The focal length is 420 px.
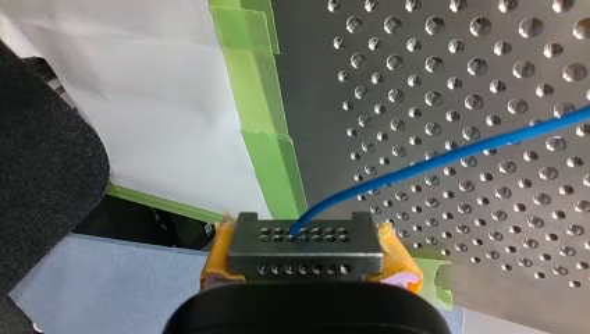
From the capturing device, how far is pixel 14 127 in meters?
0.44

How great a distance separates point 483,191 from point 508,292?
0.336 feet

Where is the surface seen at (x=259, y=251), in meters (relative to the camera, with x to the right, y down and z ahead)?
(-0.009, 0.018, 0.105)

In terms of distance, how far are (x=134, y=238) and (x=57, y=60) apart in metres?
0.52

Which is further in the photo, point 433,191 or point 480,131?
point 433,191

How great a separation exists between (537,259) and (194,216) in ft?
1.11

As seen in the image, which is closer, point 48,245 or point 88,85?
point 88,85

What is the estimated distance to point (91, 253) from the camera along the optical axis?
0.49m

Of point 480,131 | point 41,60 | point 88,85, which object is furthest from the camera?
point 41,60

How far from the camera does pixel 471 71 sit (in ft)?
0.68

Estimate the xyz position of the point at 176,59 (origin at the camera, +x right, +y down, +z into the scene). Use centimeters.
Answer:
(-8.7, -8.6, 30.2)

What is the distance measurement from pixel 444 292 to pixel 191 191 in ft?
0.84

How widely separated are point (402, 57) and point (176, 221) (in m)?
0.81

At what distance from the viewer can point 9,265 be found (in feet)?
1.41

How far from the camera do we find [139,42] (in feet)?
1.03

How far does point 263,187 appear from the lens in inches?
14.08

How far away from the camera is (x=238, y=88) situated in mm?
288

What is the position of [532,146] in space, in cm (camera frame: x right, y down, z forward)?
(12.2, -1.7, 21.8)

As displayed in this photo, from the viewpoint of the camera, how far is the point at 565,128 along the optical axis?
8.01 inches

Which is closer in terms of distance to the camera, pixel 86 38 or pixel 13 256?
pixel 86 38

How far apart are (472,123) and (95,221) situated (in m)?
0.75

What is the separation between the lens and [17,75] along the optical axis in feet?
1.43

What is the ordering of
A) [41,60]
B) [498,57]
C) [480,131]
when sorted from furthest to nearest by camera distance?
[41,60], [480,131], [498,57]
